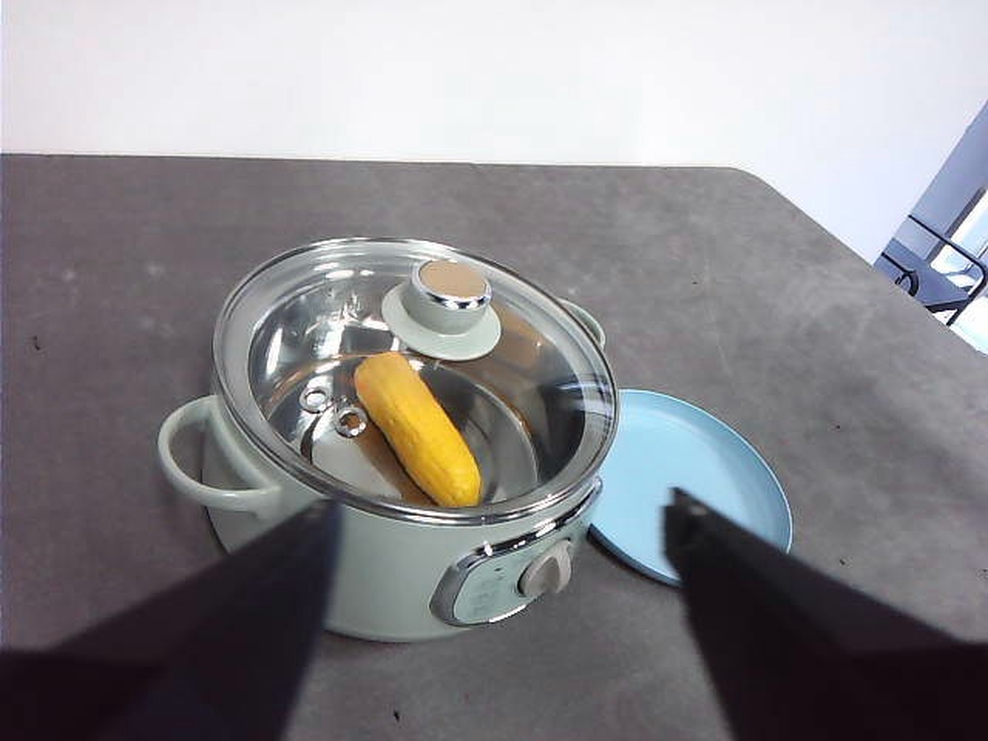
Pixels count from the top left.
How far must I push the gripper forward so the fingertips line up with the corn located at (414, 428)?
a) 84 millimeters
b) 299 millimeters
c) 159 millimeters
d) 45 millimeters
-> b
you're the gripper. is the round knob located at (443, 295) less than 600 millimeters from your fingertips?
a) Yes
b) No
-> a
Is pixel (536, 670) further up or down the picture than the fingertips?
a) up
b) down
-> b
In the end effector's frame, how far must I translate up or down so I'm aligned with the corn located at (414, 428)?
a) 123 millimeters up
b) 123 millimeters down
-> b
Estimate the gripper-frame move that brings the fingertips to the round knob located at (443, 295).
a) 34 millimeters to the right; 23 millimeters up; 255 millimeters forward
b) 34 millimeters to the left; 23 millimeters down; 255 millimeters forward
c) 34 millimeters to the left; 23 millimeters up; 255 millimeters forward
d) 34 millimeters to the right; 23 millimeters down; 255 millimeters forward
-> b
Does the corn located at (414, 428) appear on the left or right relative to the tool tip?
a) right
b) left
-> b
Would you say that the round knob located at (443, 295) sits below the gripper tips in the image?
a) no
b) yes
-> a
